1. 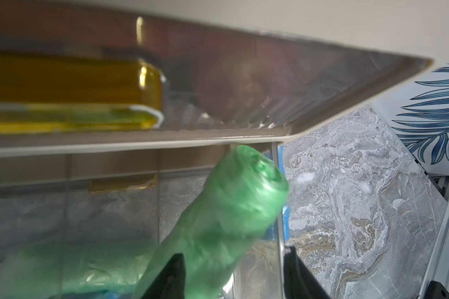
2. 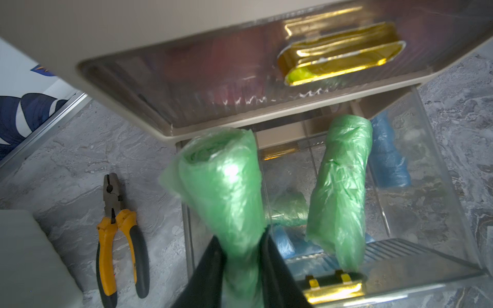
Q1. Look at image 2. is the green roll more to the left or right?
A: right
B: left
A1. A

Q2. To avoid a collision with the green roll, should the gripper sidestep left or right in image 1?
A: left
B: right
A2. B

